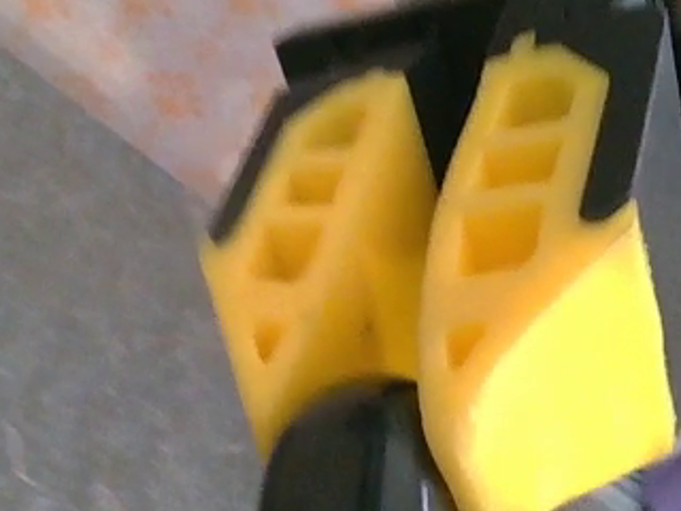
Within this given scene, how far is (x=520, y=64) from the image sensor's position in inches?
4.71

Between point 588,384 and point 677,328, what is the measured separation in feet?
0.064

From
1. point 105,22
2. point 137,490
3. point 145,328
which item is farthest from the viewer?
point 105,22

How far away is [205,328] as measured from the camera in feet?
2.144

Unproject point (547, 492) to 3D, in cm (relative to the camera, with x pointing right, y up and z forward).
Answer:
(2.4, -2.7, 9.5)

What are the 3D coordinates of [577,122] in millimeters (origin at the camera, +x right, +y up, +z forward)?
(30, 17, 106)

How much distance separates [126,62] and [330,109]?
67.6 centimetres

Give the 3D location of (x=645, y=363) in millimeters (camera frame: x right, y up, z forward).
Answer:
(36, -13, 96)

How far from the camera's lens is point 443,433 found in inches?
3.49

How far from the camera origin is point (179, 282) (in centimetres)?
66.9

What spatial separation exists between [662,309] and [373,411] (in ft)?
0.126

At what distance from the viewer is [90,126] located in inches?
28.46

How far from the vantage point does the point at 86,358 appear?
56.3 centimetres

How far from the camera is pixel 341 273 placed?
11.0 cm

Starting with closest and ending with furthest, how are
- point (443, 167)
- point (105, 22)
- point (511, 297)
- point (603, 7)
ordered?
point (511, 297)
point (603, 7)
point (443, 167)
point (105, 22)

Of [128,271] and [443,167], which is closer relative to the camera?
[443,167]

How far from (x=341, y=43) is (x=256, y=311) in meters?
0.063

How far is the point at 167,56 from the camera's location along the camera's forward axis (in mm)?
755

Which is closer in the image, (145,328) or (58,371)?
(58,371)

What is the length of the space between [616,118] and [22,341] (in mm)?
503

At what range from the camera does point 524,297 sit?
91 mm

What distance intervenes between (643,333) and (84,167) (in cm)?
64.4

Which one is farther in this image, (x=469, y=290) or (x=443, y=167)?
(x=443, y=167)
